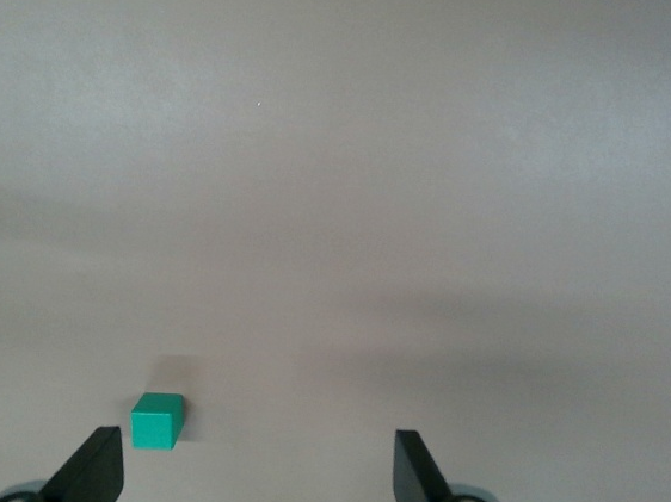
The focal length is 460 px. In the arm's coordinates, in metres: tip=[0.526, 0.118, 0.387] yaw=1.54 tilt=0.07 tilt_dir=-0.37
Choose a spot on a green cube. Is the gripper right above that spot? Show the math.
Green cube: at (157, 416)
Going straight down, the gripper lands at: (289, 262)
Offset right in the picture ≈ -0.158 m
Offset up in the picture ≈ -0.176 m
Picture right, in the arm's axes = (cos(yaw), sin(yaw)) = (cos(1.54), sin(1.54)) = (0.031, 1.000)
Picture up, in the arm's axes = (-sin(yaw), cos(yaw)) = (-1.000, 0.031)
Move = offset right * picture right + offset up * picture up = -0.158 * (0.031, 1.000) + (-0.176) * (-1.000, 0.031) = (0.171, -0.163) m
Goal = tip + move = (0.526, 0.118) + (0.171, -0.163) = (0.697, -0.045) m
Length of the move = sqrt(0.171^2 + (-0.163)^2) = 0.236 m
Lined up (within 0.02 m)? 0.236 >= 0.02, so no
